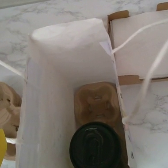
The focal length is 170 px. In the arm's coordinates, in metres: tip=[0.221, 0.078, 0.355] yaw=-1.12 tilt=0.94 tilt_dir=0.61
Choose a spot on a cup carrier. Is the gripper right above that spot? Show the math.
Cup carrier: at (97, 103)
Where the gripper would land: (120, 156)
Error right in the image: about -0.059 m
Error up in the image: about 0.128 m
Image right, in the arm's axes = (cos(yaw), sin(yaw)) = (cos(-1.12), sin(-1.12)) = (0.436, -0.900)
Image up, in the arm's axes = (-sin(yaw), cos(yaw)) = (0.900, 0.436)
Move = error right * image right + error up * image up = -0.059 * (0.436, -0.900) + 0.128 * (0.900, 0.436) = (0.089, 0.109) m
New position = tip + move = (0.221, 0.078) + (0.089, 0.109) = (0.310, 0.187) m
Distance to move = sqrt(0.089^2 + 0.109^2) = 0.141 m
Lined up (within 0.02 m)? 0.141 >= 0.02, so no
